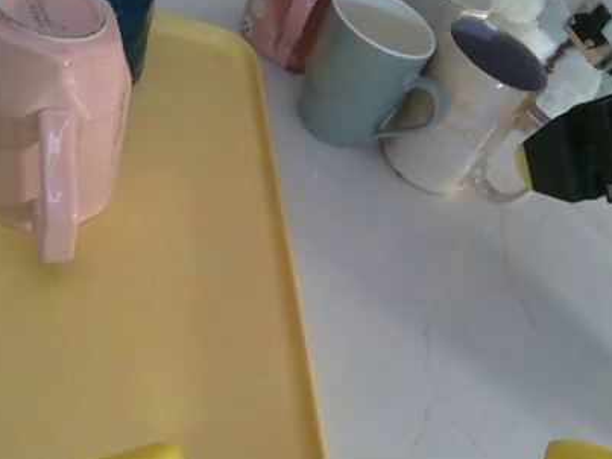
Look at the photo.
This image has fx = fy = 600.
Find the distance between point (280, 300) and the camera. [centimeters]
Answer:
Estimated at 36.3 centimeters.
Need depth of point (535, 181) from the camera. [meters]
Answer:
0.408 meters or so.
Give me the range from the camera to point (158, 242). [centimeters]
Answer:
The camera is 35.9 centimeters from point (158, 242).
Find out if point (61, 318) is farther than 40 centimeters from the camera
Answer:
no
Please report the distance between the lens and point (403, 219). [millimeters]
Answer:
It's roughly 458 millimeters from the lens.
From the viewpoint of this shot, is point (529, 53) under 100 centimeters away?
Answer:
yes
